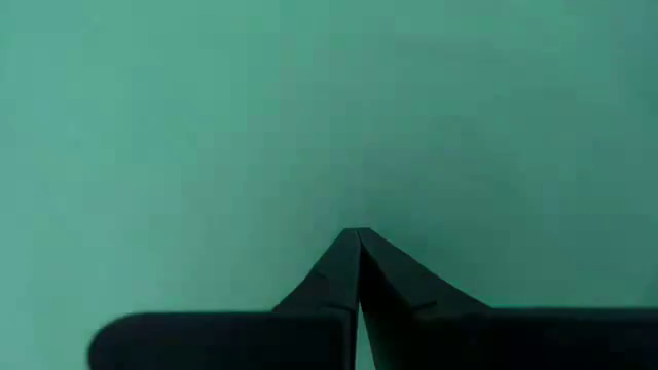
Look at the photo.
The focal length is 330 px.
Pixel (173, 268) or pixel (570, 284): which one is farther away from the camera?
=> Pixel (173, 268).
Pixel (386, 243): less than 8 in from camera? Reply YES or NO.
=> YES.
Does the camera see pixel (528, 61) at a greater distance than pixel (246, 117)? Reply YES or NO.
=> NO.
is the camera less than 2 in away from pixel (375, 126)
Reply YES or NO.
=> NO.
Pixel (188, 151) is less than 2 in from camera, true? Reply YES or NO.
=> NO.
